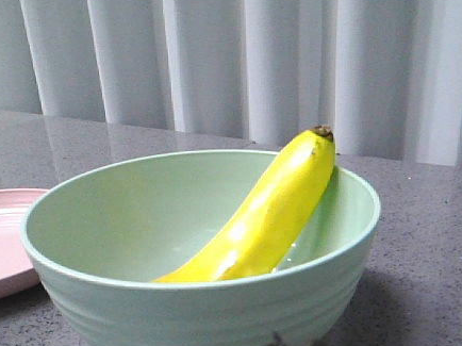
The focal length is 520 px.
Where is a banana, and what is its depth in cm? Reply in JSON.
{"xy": [254, 240], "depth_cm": 32.6}
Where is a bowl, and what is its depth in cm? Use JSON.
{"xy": [125, 221], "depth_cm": 36.7}
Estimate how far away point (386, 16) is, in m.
0.630
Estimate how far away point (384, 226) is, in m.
0.496
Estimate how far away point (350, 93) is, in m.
0.681
